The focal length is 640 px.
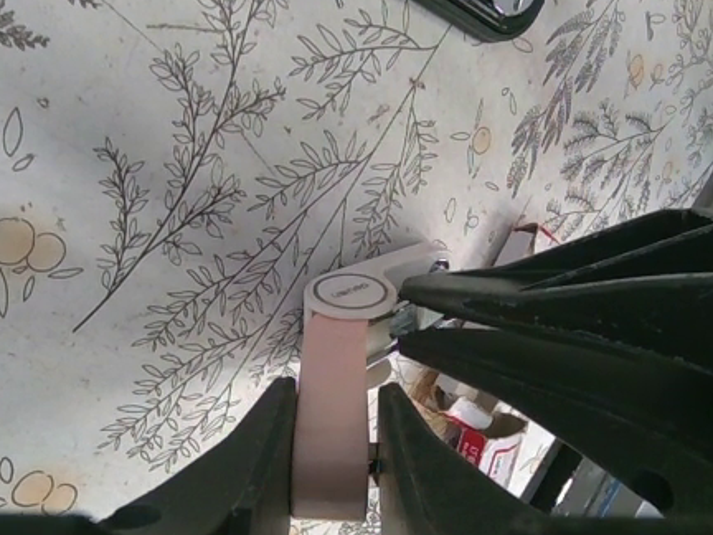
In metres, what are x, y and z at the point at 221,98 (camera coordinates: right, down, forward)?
(-0.032, -0.040, 0.155)

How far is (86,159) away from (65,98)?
1.3 cm

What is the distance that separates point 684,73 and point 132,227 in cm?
26.8

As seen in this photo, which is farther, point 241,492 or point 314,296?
point 314,296

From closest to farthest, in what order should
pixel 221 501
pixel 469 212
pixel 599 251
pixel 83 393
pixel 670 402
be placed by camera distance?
pixel 221 501, pixel 670 402, pixel 83 393, pixel 599 251, pixel 469 212

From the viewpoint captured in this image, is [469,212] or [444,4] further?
[469,212]

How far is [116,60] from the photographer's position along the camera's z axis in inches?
5.39

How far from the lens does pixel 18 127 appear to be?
5.04 inches

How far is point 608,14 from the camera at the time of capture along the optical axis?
250 mm

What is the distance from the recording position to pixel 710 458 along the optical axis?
0.116m

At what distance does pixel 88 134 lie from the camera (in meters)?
0.137

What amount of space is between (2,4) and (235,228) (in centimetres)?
7.0

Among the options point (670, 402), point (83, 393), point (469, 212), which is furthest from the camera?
point (469, 212)

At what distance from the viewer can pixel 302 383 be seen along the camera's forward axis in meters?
0.143

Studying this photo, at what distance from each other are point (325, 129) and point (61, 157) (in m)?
0.070

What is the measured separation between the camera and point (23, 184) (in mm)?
131

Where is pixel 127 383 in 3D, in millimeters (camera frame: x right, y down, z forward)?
(-57, 29, 158)

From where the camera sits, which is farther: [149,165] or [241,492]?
[149,165]

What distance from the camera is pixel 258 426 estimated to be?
0.350 ft

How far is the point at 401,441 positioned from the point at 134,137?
91mm

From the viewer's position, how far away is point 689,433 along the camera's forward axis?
12.2cm

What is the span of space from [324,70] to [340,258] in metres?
0.054

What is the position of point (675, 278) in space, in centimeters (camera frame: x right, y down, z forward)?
(5.9, 0.2, 11.9)
